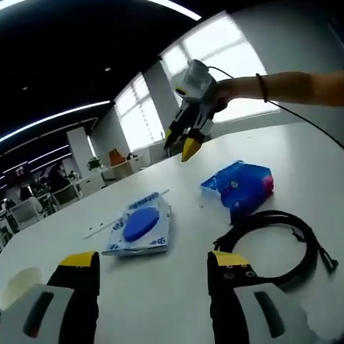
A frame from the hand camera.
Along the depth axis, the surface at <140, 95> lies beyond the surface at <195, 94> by 323.7cm.
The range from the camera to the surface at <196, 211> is 30.6cm.
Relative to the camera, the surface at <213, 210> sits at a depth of 28.2cm.
